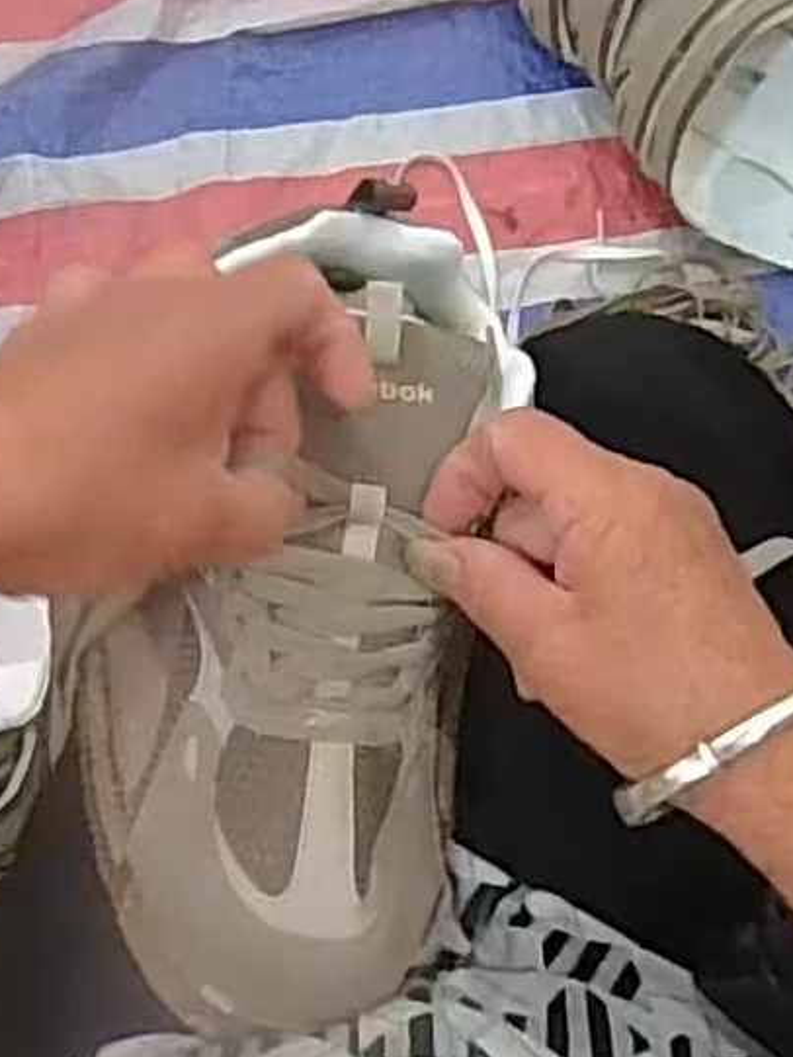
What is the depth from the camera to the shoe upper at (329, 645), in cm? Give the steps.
Opposite edges: (366, 186), (215, 1032)
True size parallel to the image plane ≈ 26.6 cm
Size in the image = √((366 − 215)² + (1032 − 186)²) = 859 px
Focal length ≈ 1270 px
Depth = focal length × true size / size in the image = 1270 × 26.6 / 859 = 39.3 cm
